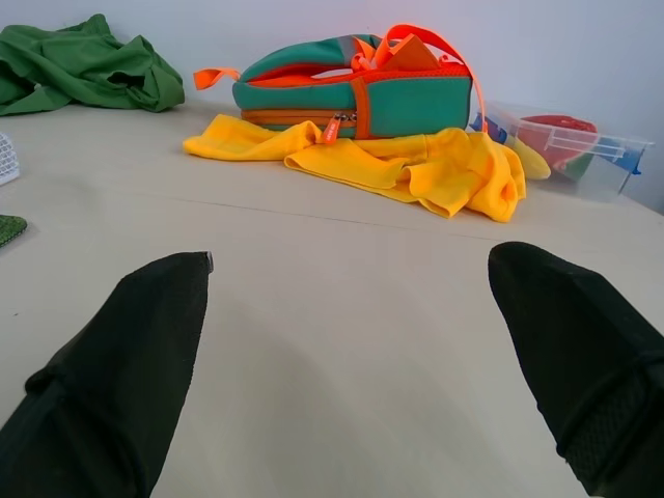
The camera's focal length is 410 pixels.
Estimate how far pixel (242, 238) lies from pixel (310, 429) in the physical scene.
About 5.4 in apart.

Tell me if pixel (556, 171) is nearer to the camera than 10 in.
No.

Need to know if pixel (242, 238) is further from the camera than pixel (586, 204).
No.

Which lies at a shorter distance from the camera: pixel (400, 303) or pixel (310, 429)?
Pixel (310, 429) is nearer.

is pixel (336, 296) closer than 4 in to the camera
No.

